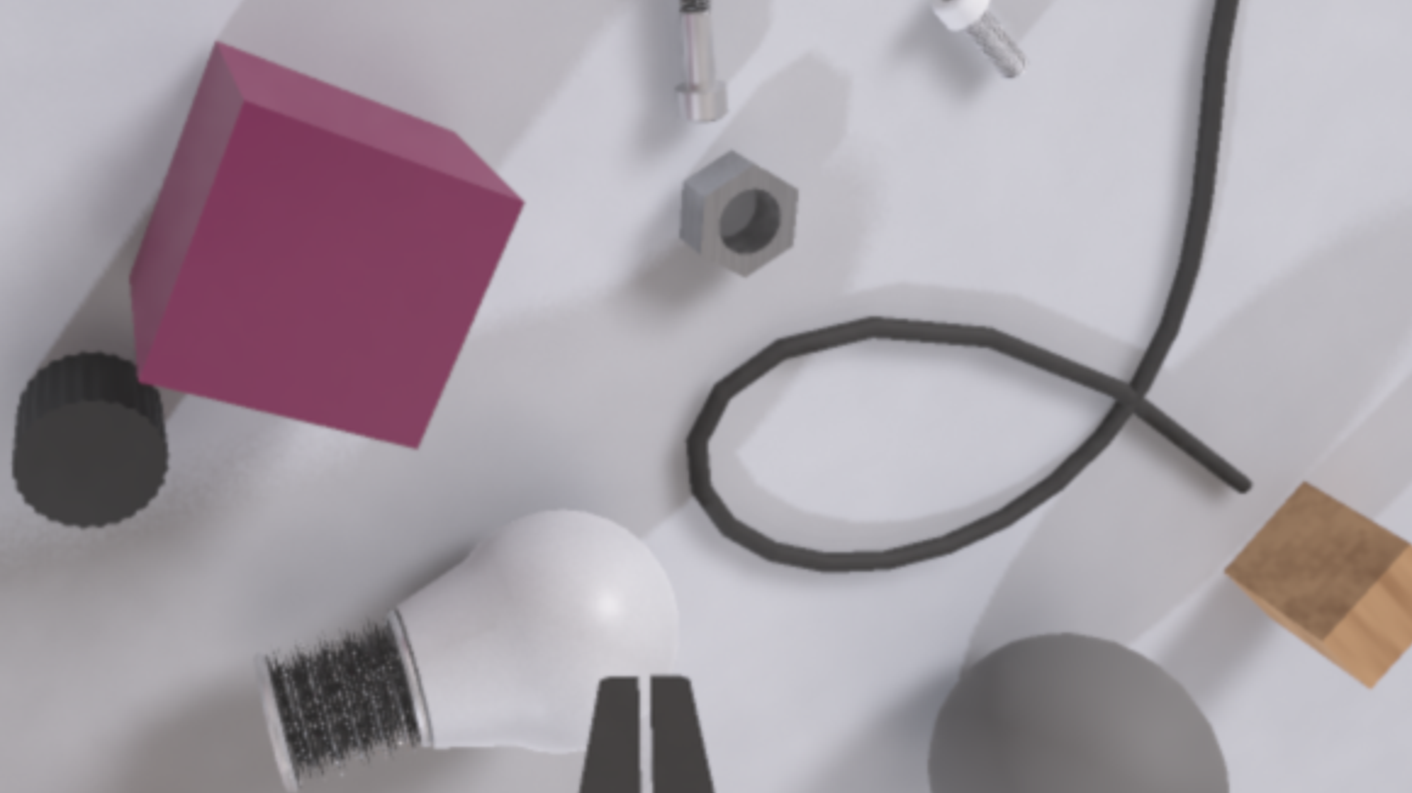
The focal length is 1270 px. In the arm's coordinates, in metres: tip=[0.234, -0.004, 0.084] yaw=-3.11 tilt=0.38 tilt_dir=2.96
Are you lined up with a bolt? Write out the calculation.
Bolt: at (695, 15)
Going straight down, the gripper lands at: (410, 308)
Gap right in the image ≈ 0.060 m
Gap up in the image ≈ 0.030 m
Image right, in the arm's axes = (cos(yaw), sin(yaw)) = (cos(-3.11), sin(-3.11)) = (-1.000, -0.032)
Image up, in the arm's axes = (-sin(yaw), cos(yaw)) = (0.032, -1.000)
Move = gap right · image right + gap up · image up = 0.060 · (-1.000, -0.032) + 0.030 · (0.032, -1.000) = (-0.059, -0.032) m
Target = tip + move = (0.234, -0.004) + (-0.059, -0.032) = (0.175, -0.036) m
Length of the move = √((-0.059)² + (-0.032)²) = 0.067 m
Lined up (within 0.02 m)? 0.067 ≥ 0.02, so no
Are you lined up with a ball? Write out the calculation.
Ball: at (1079, 784)
Going straight down, the gripper lands at: (410, 308)
Gap right in the image ≈ 0.129 m
Gap up in the image ≈ -0.128 m
Image right, in the arm's axes = (cos(yaw), sin(yaw)) = (cos(-3.11), sin(-3.11)) = (-1.000, -0.032)
Image up, in the arm's axes = (-sin(yaw), cos(yaw)) = (0.032, -1.000)
Move = gap right · image right + gap up · image up = 0.129 · (-1.000, -0.032) + (-0.128) · (0.032, -1.000) = (-0.133, 0.124) m
Target = tip + move = (0.234, -0.004) + (-0.133, 0.124) = (0.101, 0.120) m
Length of the move = √((-0.133)² + 0.124²) = 0.182 m
Lined up (within 0.02 m)? 0.182 ≥ 0.02, so no
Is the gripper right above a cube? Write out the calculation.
Cube: at (315, 254)
Going straight down, the gripper lands at: (410, 308)
Gap right in the image ≈ -0.012 m
Gap up in the image ≈ 0.009 m
Image right, in the arm's axes = (cos(yaw), sin(yaw)) = (cos(-3.11), sin(-3.11)) = (-1.000, -0.032)
Image up, in the arm's axes = (-sin(yaw), cos(yaw)) = (0.032, -1.000)
Move = gap right · image right + gap up · image up = -0.012 · (-1.000, -0.032) + 0.009 · (0.032, -1.000) = (0.012, -0.009) m
Target = tip + move = (0.234, -0.004) + (0.012, -0.009) = (0.246, -0.013) m
Length of the move = √(0.012² + (-0.009)²) = 0.015 m
Lined up (within 0.02 m)? 0.015 < 0.02, so yes
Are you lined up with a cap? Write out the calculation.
Cap: at (88, 441)
Going straight down, the gripper lands at: (410, 308)
Gap right in the image ≈ -0.047 m
Gap up in the image ≈ -0.024 m
Image right, in the arm's axes = (cos(yaw), sin(yaw)) = (cos(-3.11), sin(-3.11)) = (-1.000, -0.032)
Image up, in the arm's axes = (-sin(yaw), cos(yaw)) = (0.032, -1.000)
Move = gap right · image right + gap up · image up = -0.047 · (-1.000, -0.032) + (-0.024) · (0.032, -1.000) = (0.046, 0.026) m
Target = tip + move = (0.234, -0.004) + (0.046, 0.026) = (0.280, 0.022) m
Length of the move = √(0.046² + 0.026²) = 0.053 m
Lined up (within 0.02 m)? 0.053 ≥ 0.02, so no
